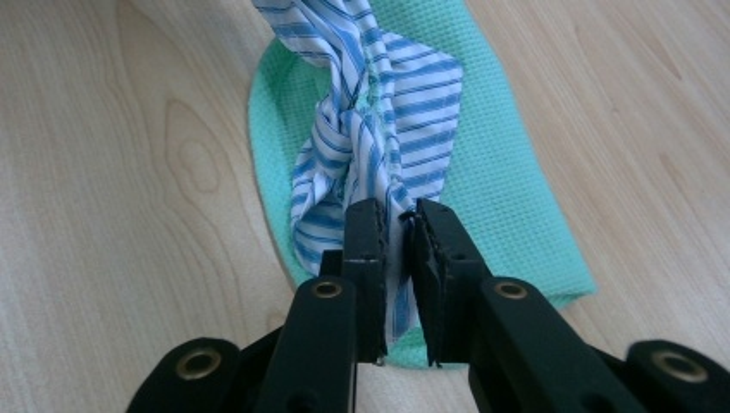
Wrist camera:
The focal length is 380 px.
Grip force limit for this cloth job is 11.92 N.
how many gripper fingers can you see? Two
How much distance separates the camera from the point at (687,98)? 0.225 meters.
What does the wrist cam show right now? A black gripper is over a bunched blue-and-white striped cloth lying on a teal-green textured cloth, on a light wood-grain surface.
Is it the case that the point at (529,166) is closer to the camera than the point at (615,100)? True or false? True.
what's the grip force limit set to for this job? The grip force limit is 11.92 N.
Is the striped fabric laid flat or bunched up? Bunched up and twisted
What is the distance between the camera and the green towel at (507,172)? 0.157 meters.
